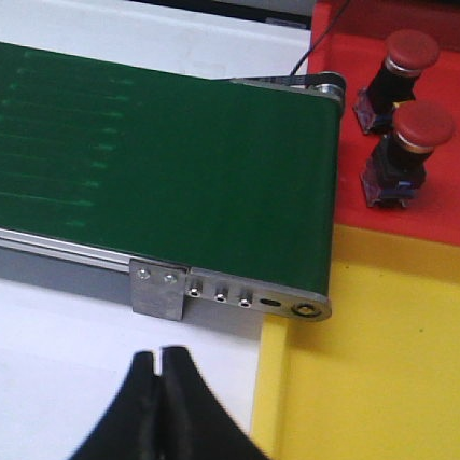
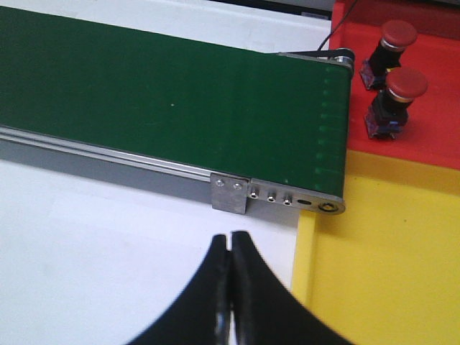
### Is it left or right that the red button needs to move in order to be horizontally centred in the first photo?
Left

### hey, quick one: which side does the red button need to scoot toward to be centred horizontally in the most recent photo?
Left

